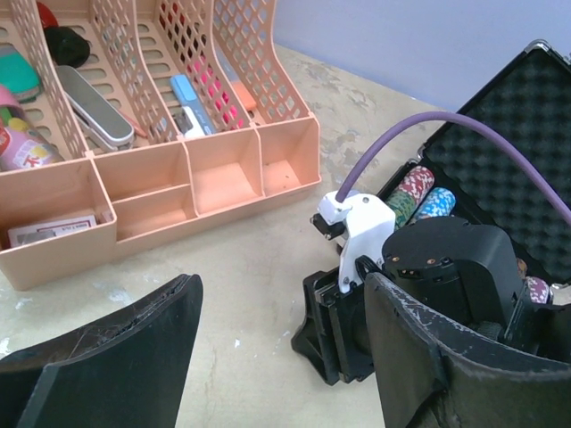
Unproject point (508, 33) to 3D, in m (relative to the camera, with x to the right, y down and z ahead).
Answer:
(0.356, -0.289, 0.595)

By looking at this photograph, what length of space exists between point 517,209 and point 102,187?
1.741ft

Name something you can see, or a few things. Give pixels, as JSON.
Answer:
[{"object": "purple cable", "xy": [472, 124]}]

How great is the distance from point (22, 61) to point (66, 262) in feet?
0.772

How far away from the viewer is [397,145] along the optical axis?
62.2 centimetres

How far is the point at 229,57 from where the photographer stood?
0.550m

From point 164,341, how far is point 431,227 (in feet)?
0.589

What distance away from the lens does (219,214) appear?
0.401m

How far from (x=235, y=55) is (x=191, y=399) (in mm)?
434

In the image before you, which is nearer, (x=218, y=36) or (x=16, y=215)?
(x=16, y=215)

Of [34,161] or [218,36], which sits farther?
[218,36]

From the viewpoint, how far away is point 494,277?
195mm

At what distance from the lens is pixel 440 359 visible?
7.0cm

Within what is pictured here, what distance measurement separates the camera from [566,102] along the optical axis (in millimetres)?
445

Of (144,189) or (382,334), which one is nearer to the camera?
(382,334)

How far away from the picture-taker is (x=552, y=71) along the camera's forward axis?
17.18 inches

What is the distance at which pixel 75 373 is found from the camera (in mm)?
68

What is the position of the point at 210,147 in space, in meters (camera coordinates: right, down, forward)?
(-0.077, -0.068, 0.397)
